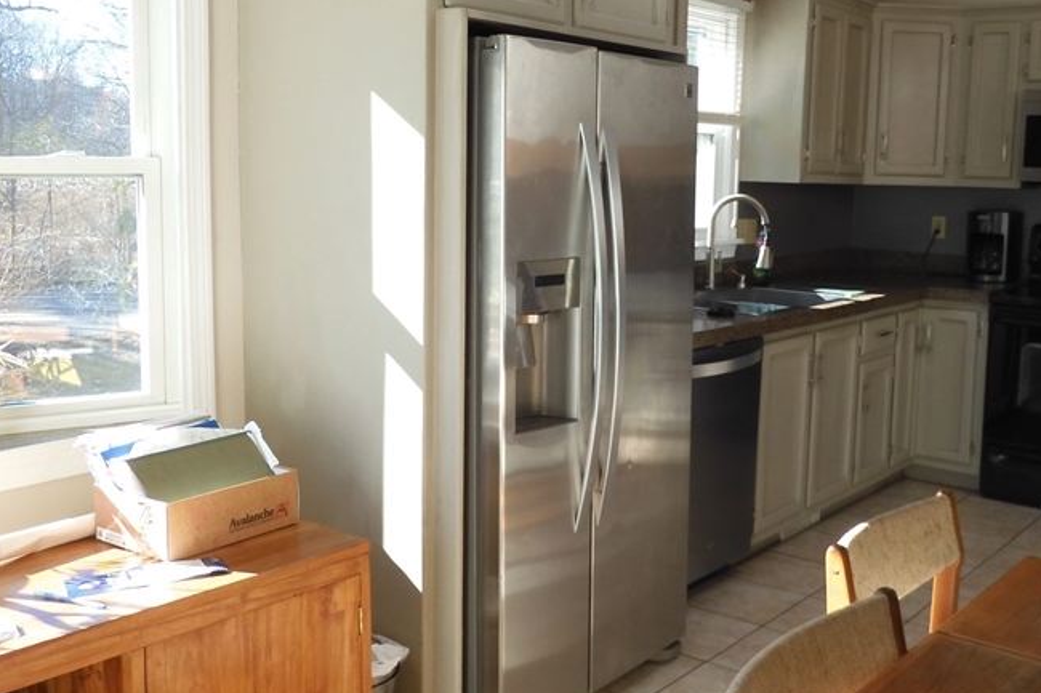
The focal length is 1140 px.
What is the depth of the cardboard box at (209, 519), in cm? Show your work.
Edges: (94, 527), (300, 509)
Actual span ≈ 43.6 cm
Apparent span = √((300 - 94)² + (527 - 509)²) = 207 px
Distance = focal length · actual span / apparent span = 1140 · 43.6 / 207 = 240.1 cm
